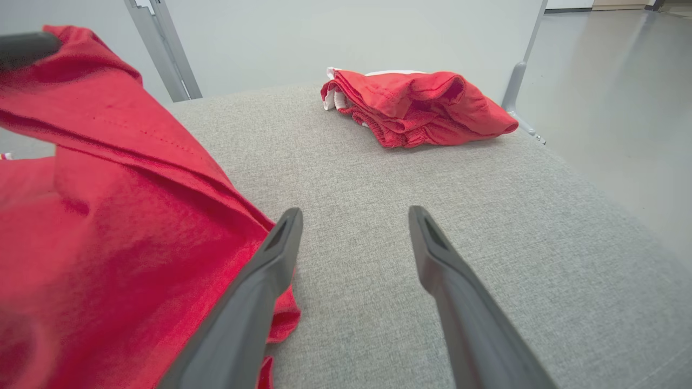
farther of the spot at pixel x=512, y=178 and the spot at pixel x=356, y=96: spot at pixel x=356, y=96
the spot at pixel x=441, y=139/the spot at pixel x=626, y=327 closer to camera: spot at pixel x=626, y=327
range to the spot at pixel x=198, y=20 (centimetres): 53.7
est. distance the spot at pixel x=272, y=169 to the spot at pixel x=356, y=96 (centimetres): 11.1
